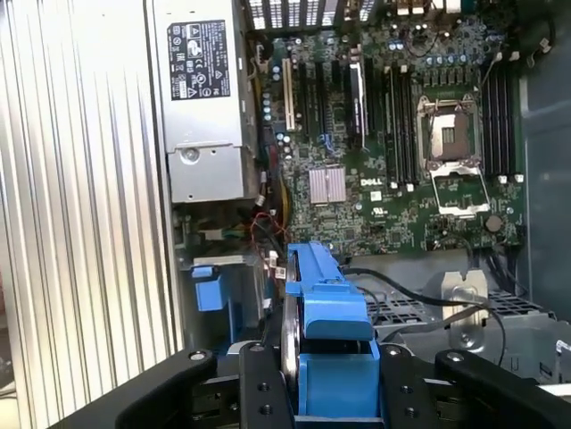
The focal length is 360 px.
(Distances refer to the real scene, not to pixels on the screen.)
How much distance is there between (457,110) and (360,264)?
22.8cm

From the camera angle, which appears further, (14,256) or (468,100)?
(14,256)

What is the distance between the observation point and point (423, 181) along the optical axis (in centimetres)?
44.7

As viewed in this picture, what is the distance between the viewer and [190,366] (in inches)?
3.92

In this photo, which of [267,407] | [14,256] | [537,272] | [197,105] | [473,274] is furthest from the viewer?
[14,256]

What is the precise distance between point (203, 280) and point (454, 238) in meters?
0.323

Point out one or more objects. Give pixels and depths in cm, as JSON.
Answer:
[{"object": "motherboard", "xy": [393, 171], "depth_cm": 44.3}]

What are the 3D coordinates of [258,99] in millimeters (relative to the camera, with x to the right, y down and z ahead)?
(-33, -150, 442)

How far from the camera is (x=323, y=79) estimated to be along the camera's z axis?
44.2cm

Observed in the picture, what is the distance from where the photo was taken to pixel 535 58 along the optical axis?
416mm

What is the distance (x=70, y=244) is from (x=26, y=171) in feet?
0.382

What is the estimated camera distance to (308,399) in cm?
9.6

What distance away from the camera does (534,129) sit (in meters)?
0.424

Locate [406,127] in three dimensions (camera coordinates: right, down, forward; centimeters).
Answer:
(15.2, -11.5, 44.1)

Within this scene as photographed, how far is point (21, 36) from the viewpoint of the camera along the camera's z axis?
18.33 inches

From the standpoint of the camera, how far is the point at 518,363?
37.4cm

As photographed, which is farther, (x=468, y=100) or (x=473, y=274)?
(x=468, y=100)

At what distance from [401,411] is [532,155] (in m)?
0.467
